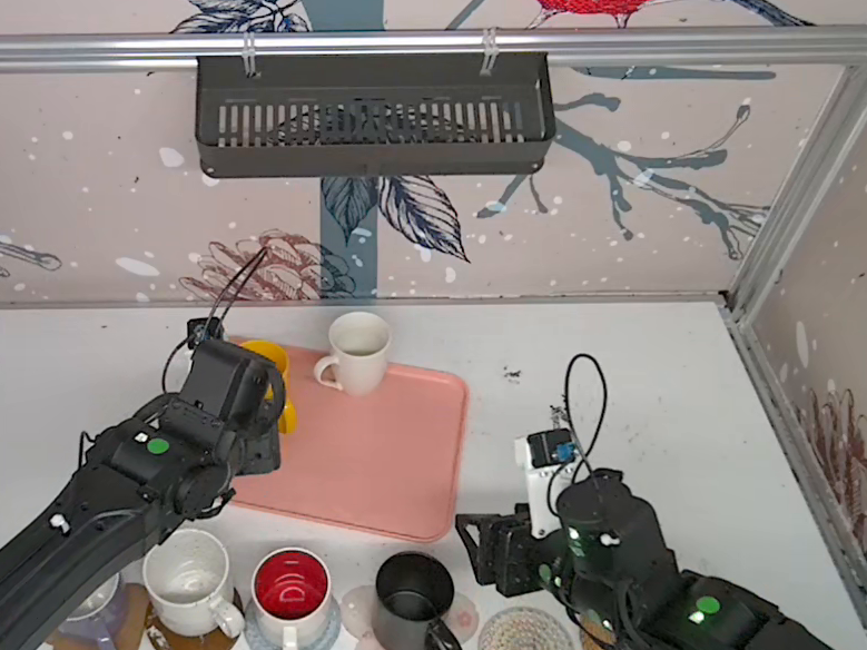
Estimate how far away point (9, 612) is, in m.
0.468
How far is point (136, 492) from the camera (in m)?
0.546
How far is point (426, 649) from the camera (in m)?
0.868
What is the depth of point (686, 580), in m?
0.624
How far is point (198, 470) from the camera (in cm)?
58.1
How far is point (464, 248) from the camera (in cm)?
121.6
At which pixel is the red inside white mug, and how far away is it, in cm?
(292, 590), 91.1 cm
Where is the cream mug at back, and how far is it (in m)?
(357, 364), 1.063 m
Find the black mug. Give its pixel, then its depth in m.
(413, 593), 0.914 m
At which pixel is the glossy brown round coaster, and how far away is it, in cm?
(179, 649), 88.5 cm
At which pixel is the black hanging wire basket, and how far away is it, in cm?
(295, 117), 108.0 cm
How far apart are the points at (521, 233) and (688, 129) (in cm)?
25.4
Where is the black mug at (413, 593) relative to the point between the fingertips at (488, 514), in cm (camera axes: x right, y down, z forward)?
-6.3, 10.7, 10.1
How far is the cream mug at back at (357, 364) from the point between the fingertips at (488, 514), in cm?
31.6
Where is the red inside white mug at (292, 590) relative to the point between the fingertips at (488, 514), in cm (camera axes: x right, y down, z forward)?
-20.0, 10.2, 9.7
